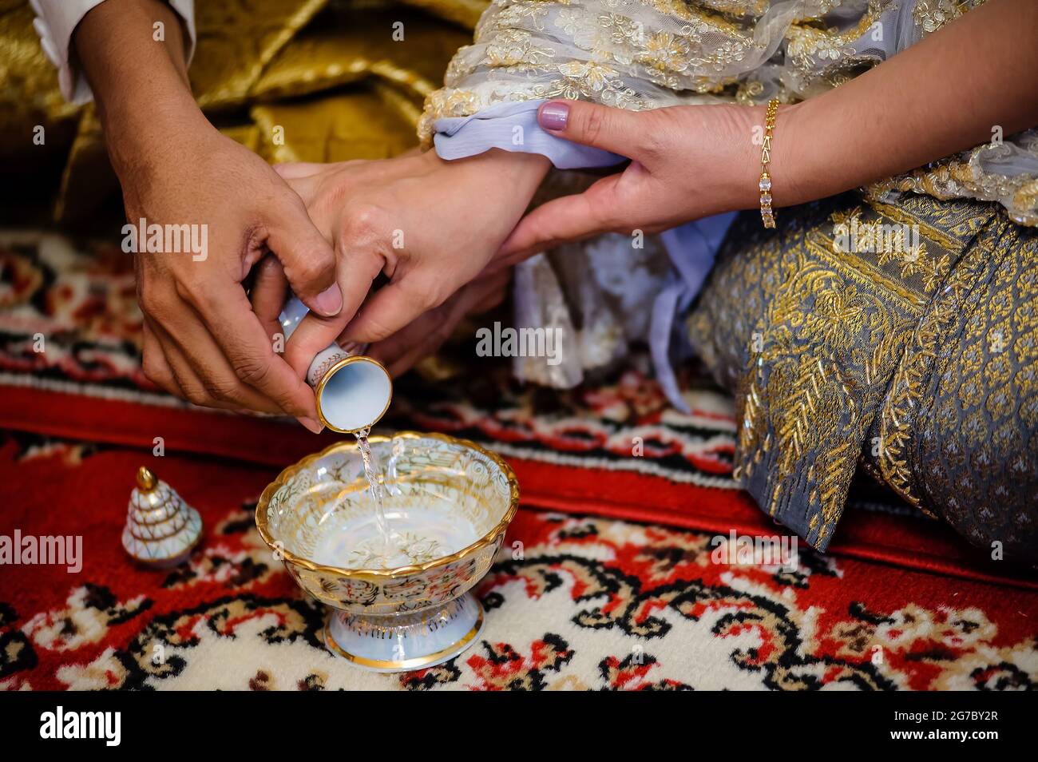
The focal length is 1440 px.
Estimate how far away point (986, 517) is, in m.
0.677
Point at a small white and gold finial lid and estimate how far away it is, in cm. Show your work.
Location: (159, 523)
Edge pixels: (142, 466), (172, 566)
Apparent size = sqrt((172 - 142)^2 + (566 - 466)^2) = 104 px
Physical size ≈ 5.3 cm
Distance from the camera = focal length * physical size / apparent size = 1440 * 5.3 / 104 = 73.4 cm
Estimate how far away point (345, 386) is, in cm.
71.2
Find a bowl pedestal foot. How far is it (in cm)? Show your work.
Location: (405, 634)
Edge pixels: (328, 644), (481, 626)
Apparent size = sqrt((481 - 328)^2 + (644 - 626)^2) = 154 px
Physical size ≈ 7.3 cm
Distance from the camera = focal length * physical size / apparent size = 1440 * 7.3 / 154 = 68.3 cm
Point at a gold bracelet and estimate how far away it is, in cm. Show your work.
Location: (766, 163)
Edge pixels: (765, 226), (772, 97)
Apparent size = sqrt((772 - 765)^2 + (226 - 97)^2) = 129 px
Physical size ≈ 6.4 cm
Distance from the camera = focal length * physical size / apparent size = 1440 * 6.4 / 129 = 71.4 cm
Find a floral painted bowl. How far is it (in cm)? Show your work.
Location: (437, 557)
Edge pixels: (275, 557), (509, 521)
Apparent size = sqrt((509 - 275)^2 + (557 - 521)^2) = 237 px
Physical size ≈ 11.5 cm
Distance from the camera = focal length * physical size / apparent size = 1440 * 11.5 / 237 = 69.9 cm
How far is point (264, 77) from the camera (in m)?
0.895
